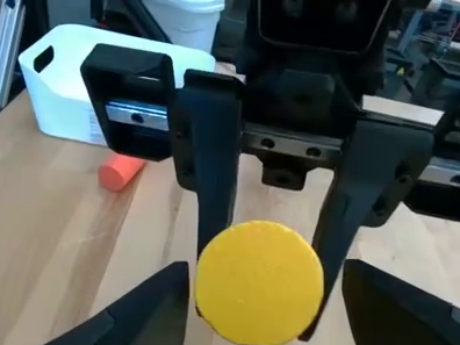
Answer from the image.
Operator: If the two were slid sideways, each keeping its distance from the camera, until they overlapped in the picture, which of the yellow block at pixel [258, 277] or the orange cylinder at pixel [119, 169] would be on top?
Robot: the yellow block
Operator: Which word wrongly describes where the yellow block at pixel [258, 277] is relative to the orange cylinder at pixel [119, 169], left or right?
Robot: left
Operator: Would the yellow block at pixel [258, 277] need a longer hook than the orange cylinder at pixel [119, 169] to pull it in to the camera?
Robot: no
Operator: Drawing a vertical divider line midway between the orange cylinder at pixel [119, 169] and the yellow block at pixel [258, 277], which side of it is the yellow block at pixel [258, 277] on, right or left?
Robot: right
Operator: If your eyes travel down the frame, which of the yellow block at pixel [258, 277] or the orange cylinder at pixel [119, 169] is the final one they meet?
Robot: the yellow block
